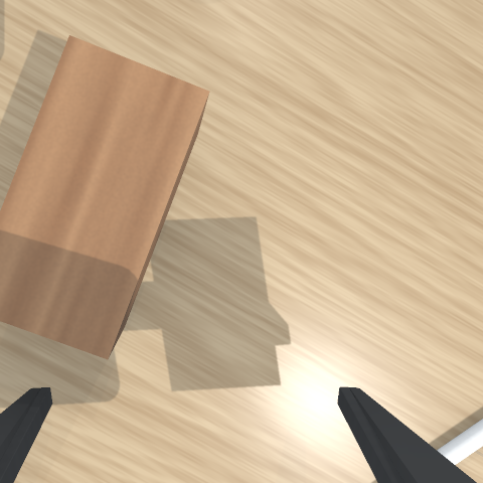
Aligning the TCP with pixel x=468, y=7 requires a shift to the right.
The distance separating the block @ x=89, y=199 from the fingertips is 4.9 cm.
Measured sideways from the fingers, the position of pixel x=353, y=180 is 4.5 cm right.
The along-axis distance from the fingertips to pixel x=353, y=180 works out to 3.6 cm.
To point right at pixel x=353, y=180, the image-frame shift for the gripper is up.
